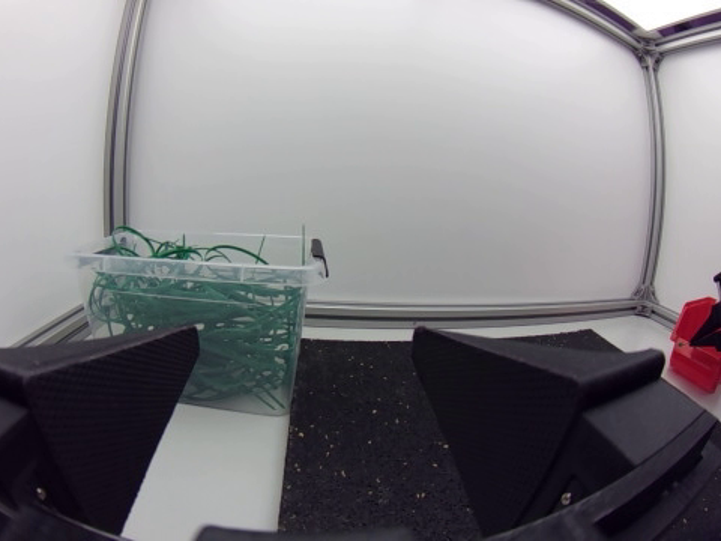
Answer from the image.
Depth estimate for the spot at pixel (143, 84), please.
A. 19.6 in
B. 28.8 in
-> A
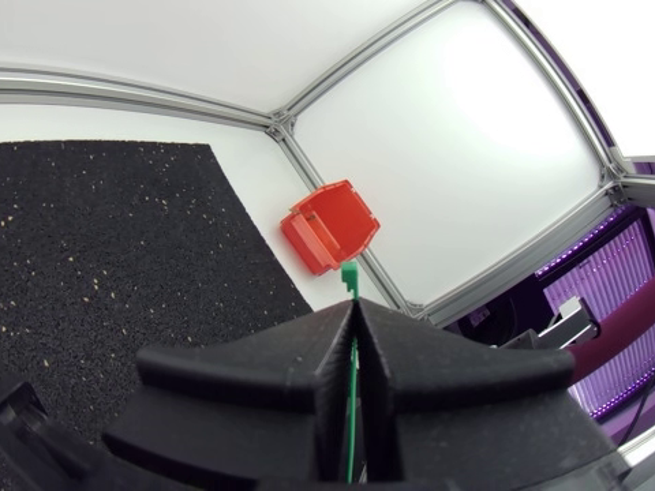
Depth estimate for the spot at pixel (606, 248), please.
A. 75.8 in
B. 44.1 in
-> A
